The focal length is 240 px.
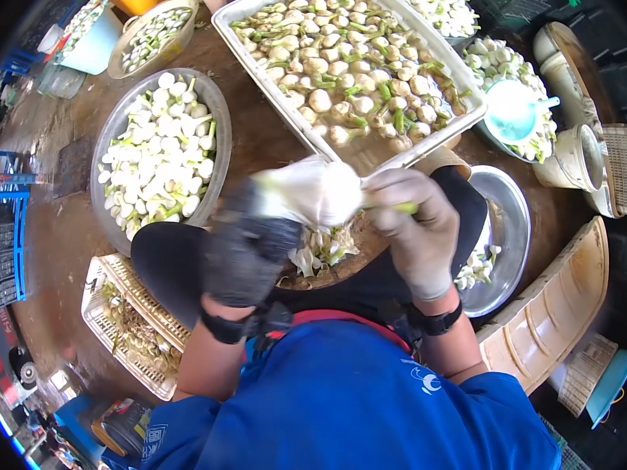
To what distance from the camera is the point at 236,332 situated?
0.238m

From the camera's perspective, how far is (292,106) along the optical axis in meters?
0.454

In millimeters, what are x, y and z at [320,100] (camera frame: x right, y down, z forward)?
(13, -317, 500)

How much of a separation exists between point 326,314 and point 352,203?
0.233 metres

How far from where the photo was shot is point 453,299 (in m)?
0.243

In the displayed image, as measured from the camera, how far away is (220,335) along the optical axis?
0.769 feet

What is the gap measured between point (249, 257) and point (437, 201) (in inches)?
6.67

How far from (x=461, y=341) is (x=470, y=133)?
87.9 cm

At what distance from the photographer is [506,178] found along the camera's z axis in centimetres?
66.7

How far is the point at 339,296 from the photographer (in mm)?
434

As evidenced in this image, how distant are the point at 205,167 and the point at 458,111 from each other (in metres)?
0.761

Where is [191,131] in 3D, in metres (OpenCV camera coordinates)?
(-0.384, -0.329, 0.634)

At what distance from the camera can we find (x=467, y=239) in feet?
1.318

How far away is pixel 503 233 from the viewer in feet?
2.670

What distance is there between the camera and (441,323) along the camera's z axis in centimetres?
24.7

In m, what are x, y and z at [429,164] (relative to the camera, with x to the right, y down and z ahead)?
(0.339, -0.209, 0.624)
